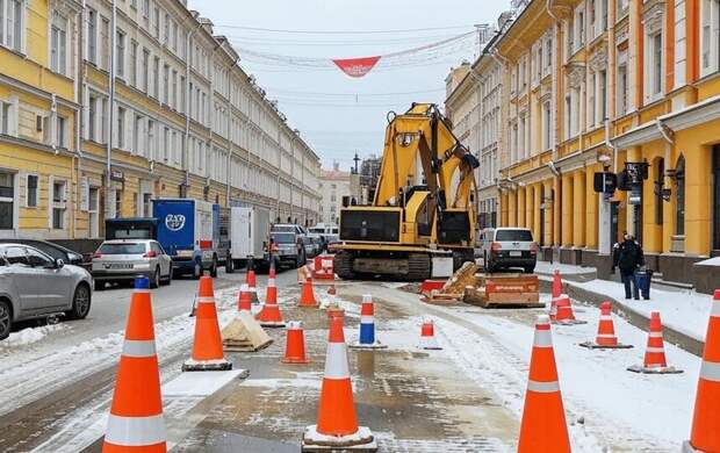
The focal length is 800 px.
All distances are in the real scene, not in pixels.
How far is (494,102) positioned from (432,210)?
1223 inches

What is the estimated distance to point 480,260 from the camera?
42.6 m

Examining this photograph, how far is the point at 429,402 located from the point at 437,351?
3.41m

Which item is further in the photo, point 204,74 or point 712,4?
point 204,74

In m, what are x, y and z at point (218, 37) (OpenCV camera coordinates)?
(-10.54, -14.10, 59.78)

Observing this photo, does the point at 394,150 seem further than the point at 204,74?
No

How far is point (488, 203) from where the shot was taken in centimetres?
5956

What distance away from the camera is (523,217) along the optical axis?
4638 cm

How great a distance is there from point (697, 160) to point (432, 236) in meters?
8.36

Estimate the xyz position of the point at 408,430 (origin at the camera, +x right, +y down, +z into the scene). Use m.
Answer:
(0.38, 1.62, 6.37)

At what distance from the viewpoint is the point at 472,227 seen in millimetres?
27250

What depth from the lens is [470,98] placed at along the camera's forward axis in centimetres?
6625

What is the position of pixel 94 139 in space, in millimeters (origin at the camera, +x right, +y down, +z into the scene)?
(-11615, -3787, 35031)

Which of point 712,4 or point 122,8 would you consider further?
point 122,8

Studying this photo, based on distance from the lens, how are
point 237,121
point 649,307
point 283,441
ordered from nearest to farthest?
point 283,441
point 649,307
point 237,121

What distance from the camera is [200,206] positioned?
2944 cm

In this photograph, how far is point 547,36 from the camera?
39.1 meters

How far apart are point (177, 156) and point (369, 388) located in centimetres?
4260

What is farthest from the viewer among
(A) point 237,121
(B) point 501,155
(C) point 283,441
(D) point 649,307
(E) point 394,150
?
(A) point 237,121

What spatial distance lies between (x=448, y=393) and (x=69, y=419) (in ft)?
11.6

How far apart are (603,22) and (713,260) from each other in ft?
49.3

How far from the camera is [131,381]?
14.0 feet

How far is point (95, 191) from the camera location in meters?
35.3
